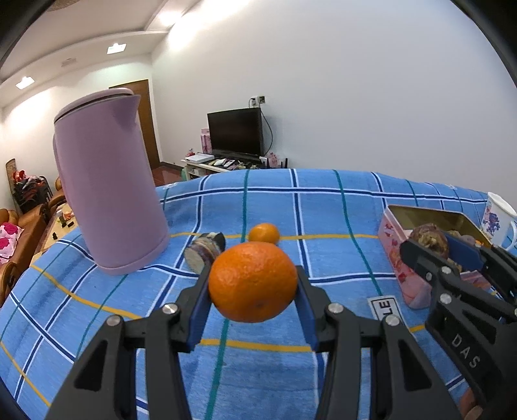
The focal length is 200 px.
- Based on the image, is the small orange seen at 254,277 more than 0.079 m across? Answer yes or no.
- no
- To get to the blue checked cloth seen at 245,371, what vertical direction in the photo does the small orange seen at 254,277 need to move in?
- down
